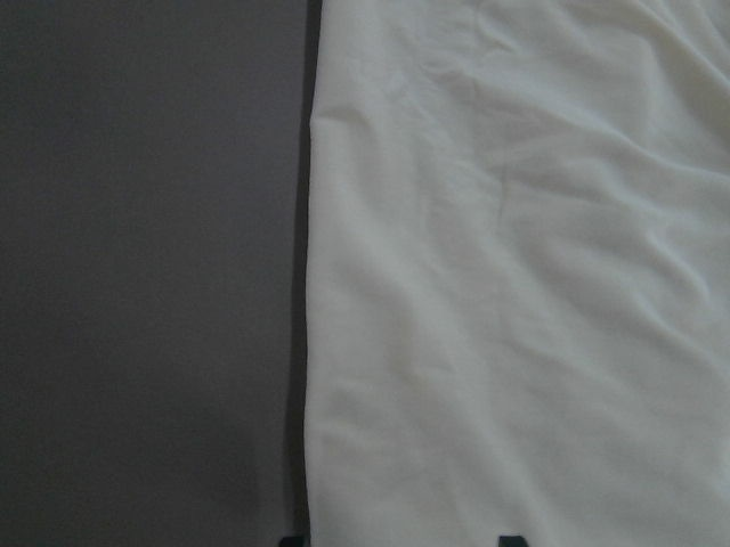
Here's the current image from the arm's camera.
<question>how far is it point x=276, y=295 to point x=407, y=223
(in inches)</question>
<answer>approximately 2.2 in</answer>
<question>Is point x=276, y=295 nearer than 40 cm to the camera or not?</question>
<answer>yes</answer>
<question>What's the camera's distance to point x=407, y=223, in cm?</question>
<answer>approximately 19.8 cm</answer>
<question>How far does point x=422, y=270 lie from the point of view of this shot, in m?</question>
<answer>approximately 0.195 m</answer>
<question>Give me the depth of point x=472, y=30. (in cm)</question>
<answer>approximately 22.5 cm</answer>
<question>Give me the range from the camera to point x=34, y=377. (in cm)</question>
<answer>approximately 15.9 cm</answer>
